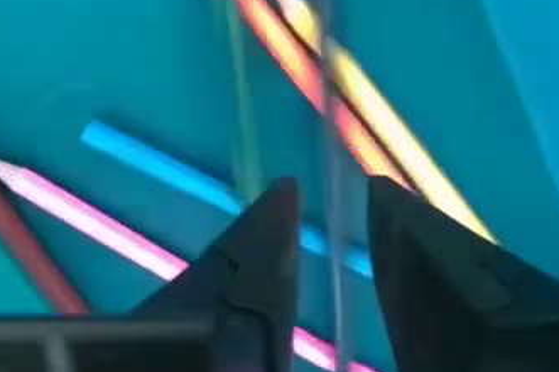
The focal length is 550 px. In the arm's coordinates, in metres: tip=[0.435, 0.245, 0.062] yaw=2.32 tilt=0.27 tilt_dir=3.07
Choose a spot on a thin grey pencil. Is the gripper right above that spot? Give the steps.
Thin grey pencil: pixel (326, 103)
Where the gripper would land: (284, 143)
Error right in the image ≈ 0.011 m
Error up in the image ≈ 0.013 m
Image right, in the arm's axes = (cos(yaw), sin(yaw)) = (cos(2.32), sin(2.32)) = (-0.681, 0.732)
Image up, in the arm's axes = (-sin(yaw), cos(yaw)) = (-0.732, -0.681)
Move = error right * image right + error up * image up = 0.011 * (-0.681, 0.732) + 0.013 * (-0.732, -0.681) = (-0.017, -0.001) m
Goal = tip + move = (0.435, 0.245) + (-0.017, -0.001) = (0.418, 0.244) m
Length of the move = sqrt((-0.017)^2 + (-0.001)^2) = 0.017 m
Lined up (within 0.02 m)? 0.017 < 0.02, so yes
